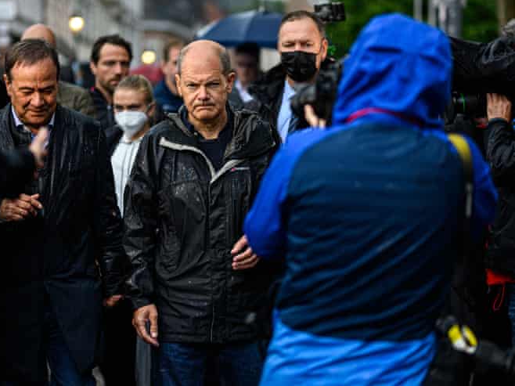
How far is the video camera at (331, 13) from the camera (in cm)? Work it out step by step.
Edges: (314, 12), (345, 12)
Real size ≈ 21.2 cm
Size in pixels = 345 − 314 = 31 px
Focal length ≈ 1150 px
Distance from the camera = focal length × real size ÷ size in pixels = 1150 × 21.2 ÷ 31 = 786.5 cm
